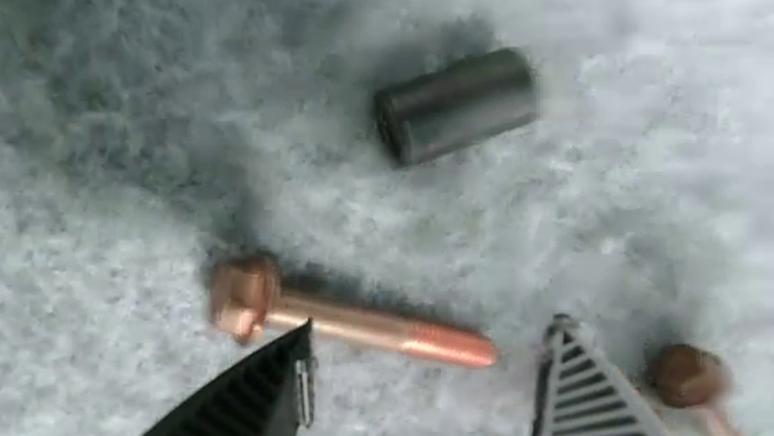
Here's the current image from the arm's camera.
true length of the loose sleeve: 3.6 centimetres
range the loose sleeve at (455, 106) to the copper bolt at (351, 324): 5.4 centimetres
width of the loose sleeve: 1.8 centimetres
